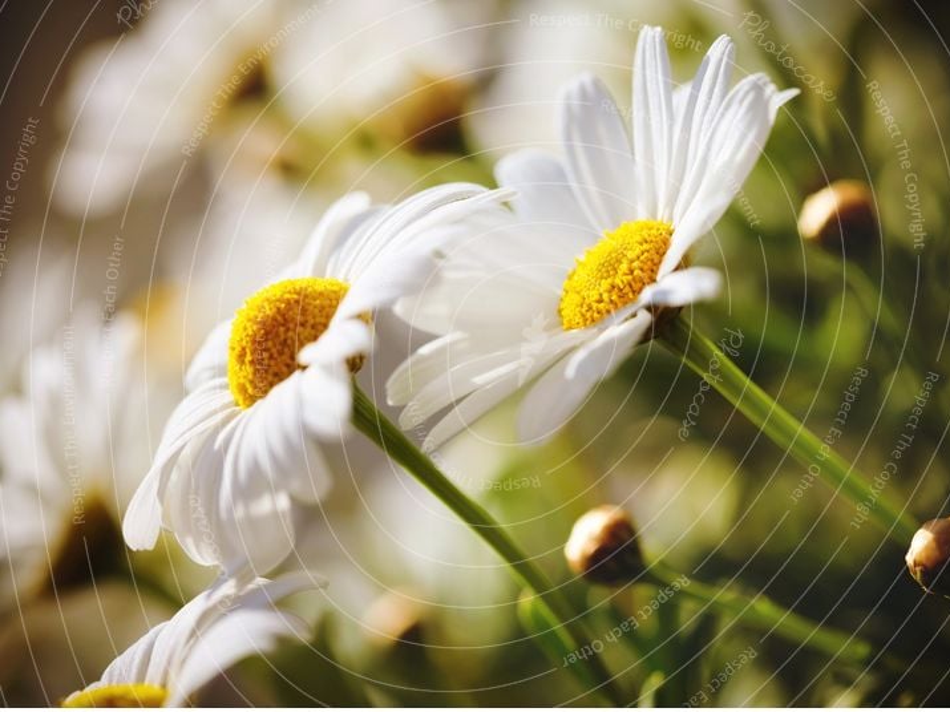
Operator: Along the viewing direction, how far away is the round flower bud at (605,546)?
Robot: 0.132 m or so.
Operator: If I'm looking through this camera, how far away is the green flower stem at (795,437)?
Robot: The green flower stem at (795,437) sits about 0.135 m away.
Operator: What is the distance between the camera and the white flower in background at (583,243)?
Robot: Close to 0.134 m.
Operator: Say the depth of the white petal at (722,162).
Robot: Its depth is about 0.127 m.
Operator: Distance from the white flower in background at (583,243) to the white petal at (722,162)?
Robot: About 0.015 m apart.
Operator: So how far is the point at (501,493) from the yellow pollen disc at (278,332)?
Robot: About 0.027 m apart.
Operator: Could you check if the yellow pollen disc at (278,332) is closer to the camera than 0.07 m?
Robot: no
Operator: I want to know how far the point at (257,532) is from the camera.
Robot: 0.135 m, roughly.
